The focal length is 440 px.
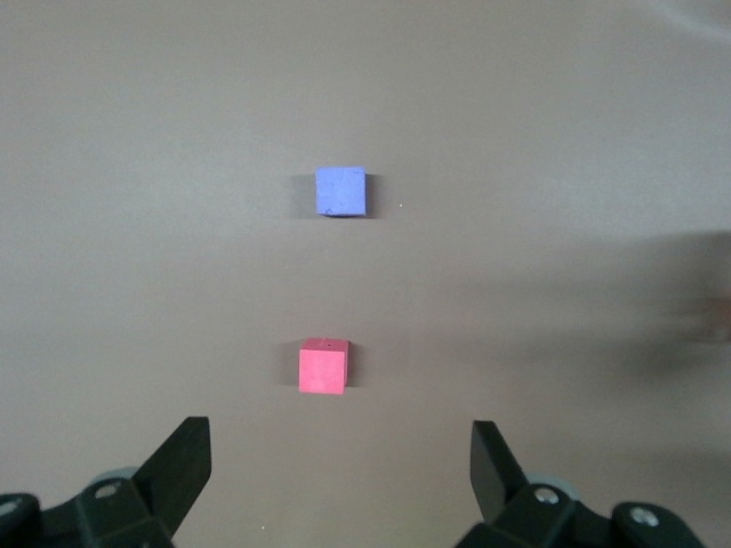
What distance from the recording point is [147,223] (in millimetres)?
631

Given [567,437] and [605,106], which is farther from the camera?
[567,437]

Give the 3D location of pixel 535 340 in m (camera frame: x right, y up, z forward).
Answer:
(0.238, -0.089, 0.634)

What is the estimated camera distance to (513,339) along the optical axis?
0.634m

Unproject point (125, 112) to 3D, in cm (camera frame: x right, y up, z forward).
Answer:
(-34.2, 23.4, 61.5)

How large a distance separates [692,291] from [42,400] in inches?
38.03

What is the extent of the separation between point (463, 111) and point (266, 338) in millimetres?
423

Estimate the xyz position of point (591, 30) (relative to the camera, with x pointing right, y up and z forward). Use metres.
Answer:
(0.298, 0.334, 0.588)

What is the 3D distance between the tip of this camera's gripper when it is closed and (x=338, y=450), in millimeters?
533

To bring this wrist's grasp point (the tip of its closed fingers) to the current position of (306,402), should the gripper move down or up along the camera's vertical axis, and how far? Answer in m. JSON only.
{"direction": "down", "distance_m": 0.120}

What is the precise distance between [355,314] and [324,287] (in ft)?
0.194

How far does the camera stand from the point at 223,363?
0.650 m

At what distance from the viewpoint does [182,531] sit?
681 mm

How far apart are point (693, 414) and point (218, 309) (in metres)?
0.707

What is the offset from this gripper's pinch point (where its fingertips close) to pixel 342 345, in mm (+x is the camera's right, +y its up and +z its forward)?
(-27, -31, 457)

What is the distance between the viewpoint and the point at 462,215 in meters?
0.619

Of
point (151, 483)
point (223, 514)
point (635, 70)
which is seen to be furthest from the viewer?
point (223, 514)

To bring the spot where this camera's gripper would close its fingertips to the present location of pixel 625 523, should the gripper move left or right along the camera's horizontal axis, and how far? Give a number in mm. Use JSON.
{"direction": "right", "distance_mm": 65}

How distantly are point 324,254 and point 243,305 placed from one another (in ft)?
0.459

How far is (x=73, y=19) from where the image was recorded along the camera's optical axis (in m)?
0.604

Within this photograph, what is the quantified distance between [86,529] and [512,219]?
1.964 feet

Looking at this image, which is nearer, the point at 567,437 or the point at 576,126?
the point at 576,126

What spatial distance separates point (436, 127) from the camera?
607mm

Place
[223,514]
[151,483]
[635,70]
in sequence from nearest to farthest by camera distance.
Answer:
[151,483] < [635,70] < [223,514]

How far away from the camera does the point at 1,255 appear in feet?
2.102

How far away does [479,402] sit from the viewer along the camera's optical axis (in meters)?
0.645

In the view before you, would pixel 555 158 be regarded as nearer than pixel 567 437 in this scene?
Yes
